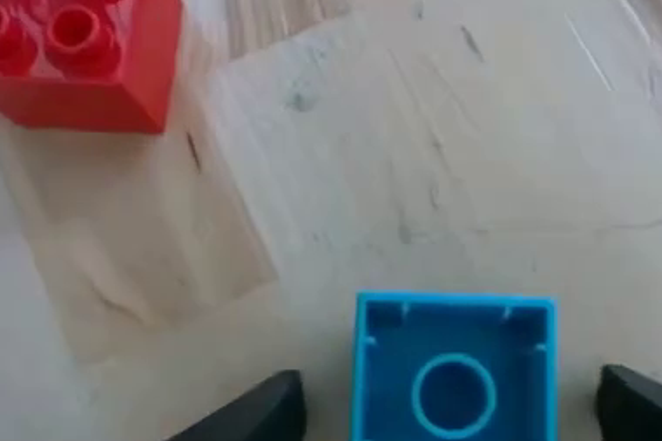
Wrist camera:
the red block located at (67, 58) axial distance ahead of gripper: 1.2 cm
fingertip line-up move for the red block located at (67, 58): left: 7.1 cm and up: 6.1 cm
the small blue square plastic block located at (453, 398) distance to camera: 9.5 cm
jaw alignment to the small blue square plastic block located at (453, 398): left: 0.3 cm and up: 0.8 cm
